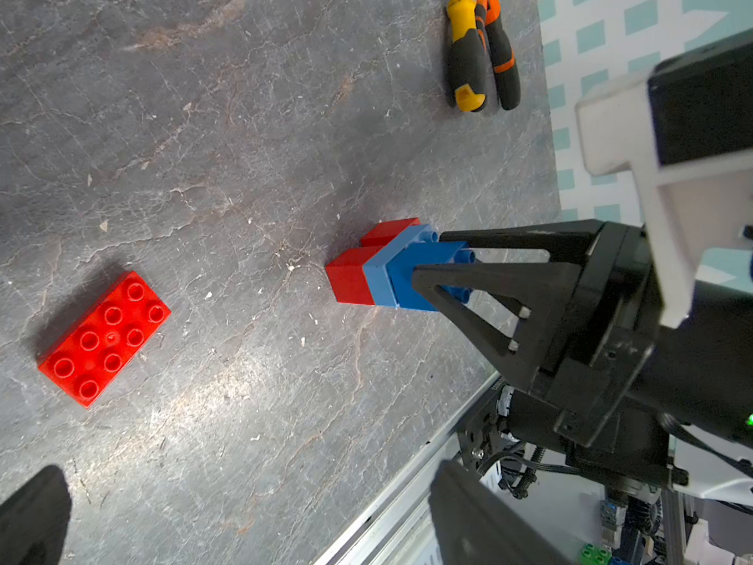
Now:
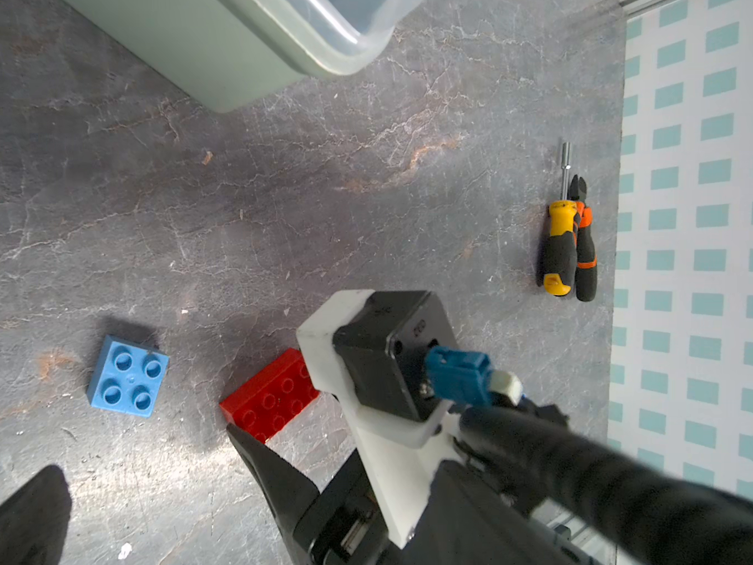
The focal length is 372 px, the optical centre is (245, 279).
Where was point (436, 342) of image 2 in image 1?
moved
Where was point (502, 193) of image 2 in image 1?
[379, 4]
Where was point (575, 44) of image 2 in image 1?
out of view
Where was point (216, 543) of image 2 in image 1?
[99, 508]
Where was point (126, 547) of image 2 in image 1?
out of view
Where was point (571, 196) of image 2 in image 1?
out of view
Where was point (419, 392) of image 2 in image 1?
moved
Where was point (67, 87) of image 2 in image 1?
out of view
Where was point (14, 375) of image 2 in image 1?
out of view
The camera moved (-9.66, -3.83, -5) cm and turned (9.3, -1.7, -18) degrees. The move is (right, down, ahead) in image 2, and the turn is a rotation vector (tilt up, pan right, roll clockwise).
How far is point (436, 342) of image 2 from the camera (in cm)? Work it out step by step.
In image 1: it moved, so can't triangulate
Depth ≈ 12.6 cm
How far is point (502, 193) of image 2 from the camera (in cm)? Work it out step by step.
In image 1: (379, 4)
Lens distortion: small, but non-square pixels can throw off triangulation
Depth ≈ 41.3 cm
